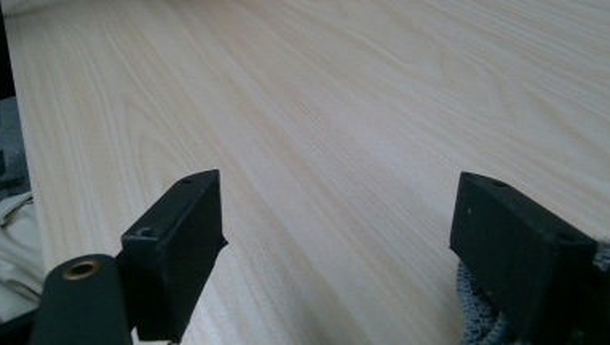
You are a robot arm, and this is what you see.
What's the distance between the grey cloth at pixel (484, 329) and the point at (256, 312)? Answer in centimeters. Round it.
8 cm or so.
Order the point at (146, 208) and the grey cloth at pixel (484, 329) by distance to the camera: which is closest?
Closer: the grey cloth at pixel (484, 329)
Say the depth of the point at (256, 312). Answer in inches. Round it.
It's roughly 5 in from the lens.
